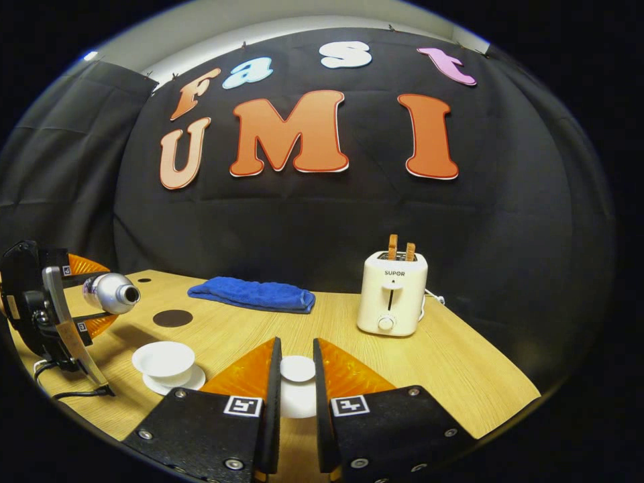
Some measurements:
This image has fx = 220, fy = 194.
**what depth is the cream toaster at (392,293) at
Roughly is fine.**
Approximately 35 centimeters

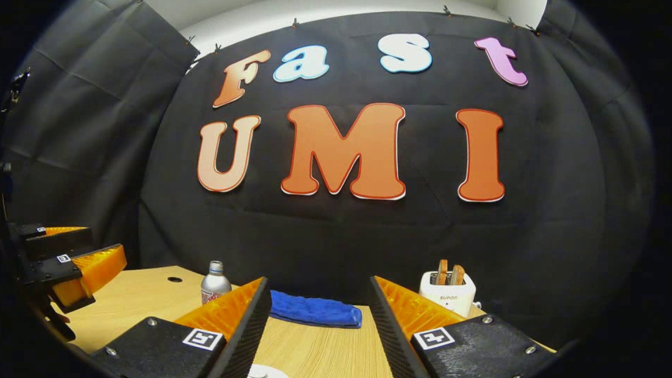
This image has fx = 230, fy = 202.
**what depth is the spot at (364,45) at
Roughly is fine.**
Approximately 69 centimeters

